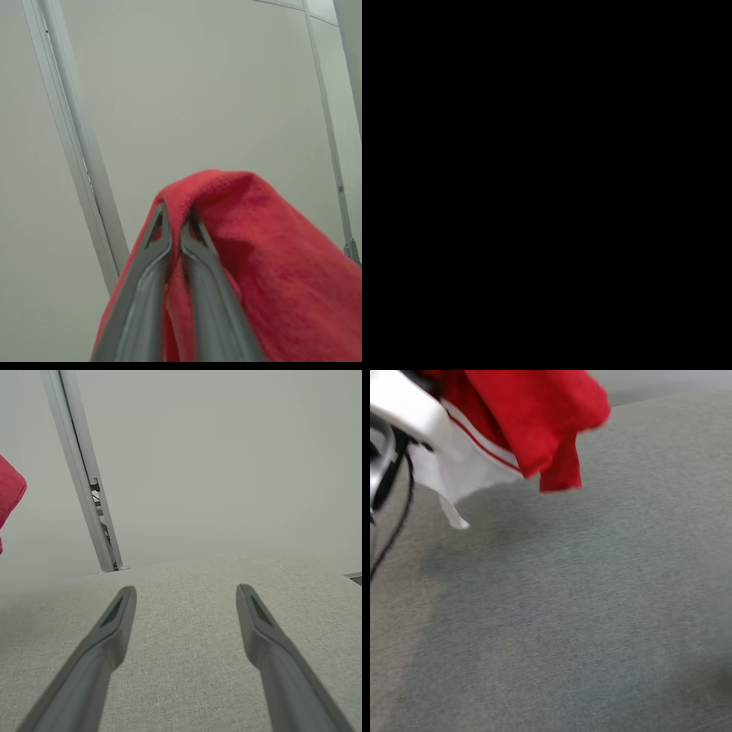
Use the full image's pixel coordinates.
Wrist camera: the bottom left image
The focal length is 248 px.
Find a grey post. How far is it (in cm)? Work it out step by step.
Location: (82, 470)
Edges: (70, 473), (97, 466)
Span in pixels = sqrt((97 - 70)**2 + (473 - 466)**2) = 28 px
Real span ~ 7.0 cm
Depth = focal length * real span / span in pixels = 248 * 7.0 / 28 = 62.0 cm
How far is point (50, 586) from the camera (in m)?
0.43
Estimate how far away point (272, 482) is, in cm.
70.0
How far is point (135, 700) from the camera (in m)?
0.21
